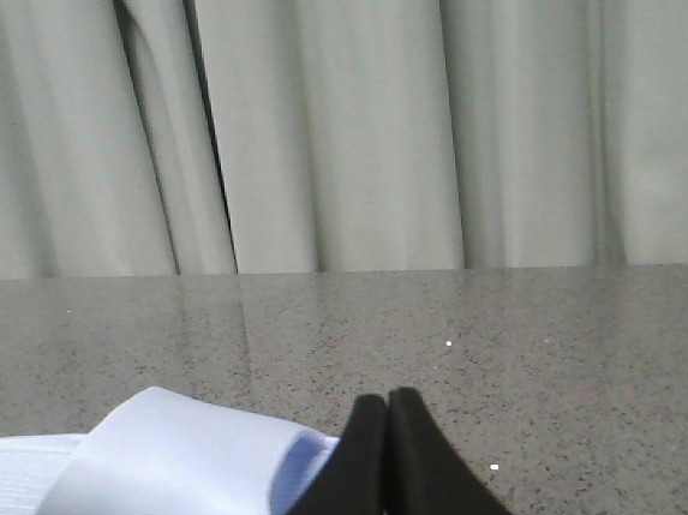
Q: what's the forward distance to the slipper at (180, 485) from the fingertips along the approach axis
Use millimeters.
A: approximately 83 millimeters
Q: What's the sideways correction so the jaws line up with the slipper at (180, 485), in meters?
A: left: 0.078 meters
